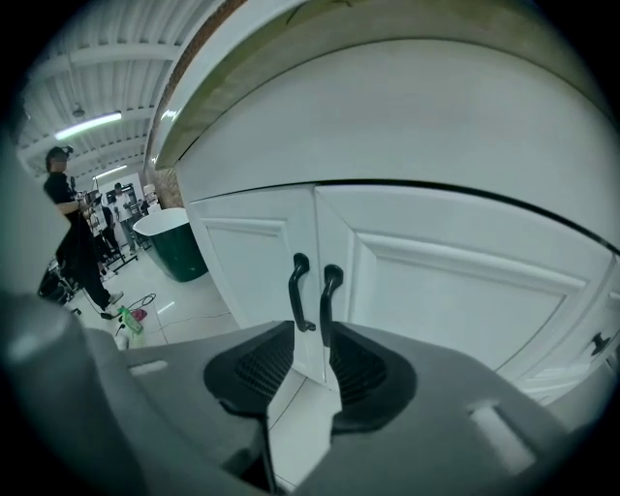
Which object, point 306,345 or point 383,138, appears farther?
point 306,345

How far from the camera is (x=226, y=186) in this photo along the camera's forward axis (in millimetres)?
155

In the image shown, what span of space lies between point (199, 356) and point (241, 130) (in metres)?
0.169

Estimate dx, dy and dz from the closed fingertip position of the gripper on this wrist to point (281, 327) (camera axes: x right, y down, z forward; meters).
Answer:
(-0.013, -0.001, -0.016)

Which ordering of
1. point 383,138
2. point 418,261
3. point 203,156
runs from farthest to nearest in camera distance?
1. point 203,156
2. point 418,261
3. point 383,138

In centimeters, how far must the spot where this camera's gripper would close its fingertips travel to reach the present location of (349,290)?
4.9

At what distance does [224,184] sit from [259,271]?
125 mm

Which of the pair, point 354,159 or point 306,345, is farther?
point 306,345

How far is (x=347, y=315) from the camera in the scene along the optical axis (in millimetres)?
145

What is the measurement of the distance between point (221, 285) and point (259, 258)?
244 mm

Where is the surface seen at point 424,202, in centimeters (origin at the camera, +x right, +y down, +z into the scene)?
(6.4, -2.6, 6.9)

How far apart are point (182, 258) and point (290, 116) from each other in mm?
1435

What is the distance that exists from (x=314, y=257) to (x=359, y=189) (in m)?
0.071

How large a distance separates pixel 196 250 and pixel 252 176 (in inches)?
53.49

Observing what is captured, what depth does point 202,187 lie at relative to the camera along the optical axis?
0.611 feet

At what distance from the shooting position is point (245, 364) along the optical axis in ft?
0.177

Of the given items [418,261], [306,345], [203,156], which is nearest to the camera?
[418,261]

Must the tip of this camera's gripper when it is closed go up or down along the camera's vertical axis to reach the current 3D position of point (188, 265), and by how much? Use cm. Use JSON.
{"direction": "down", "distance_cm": 9.3}

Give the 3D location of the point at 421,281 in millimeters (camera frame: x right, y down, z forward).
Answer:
(79, 23, 89)

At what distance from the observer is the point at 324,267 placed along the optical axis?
0.434 feet

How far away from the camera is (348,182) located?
90mm

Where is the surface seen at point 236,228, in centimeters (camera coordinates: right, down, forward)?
(-9.9, -2.9, 18.2)

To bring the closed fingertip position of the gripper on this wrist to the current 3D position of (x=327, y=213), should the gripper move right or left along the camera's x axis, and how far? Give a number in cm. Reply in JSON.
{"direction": "right", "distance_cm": 1.9}

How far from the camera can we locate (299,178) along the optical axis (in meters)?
0.104

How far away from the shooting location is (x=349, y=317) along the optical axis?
14.5 cm

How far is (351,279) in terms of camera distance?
0.122 metres

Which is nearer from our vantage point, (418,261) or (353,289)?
(418,261)
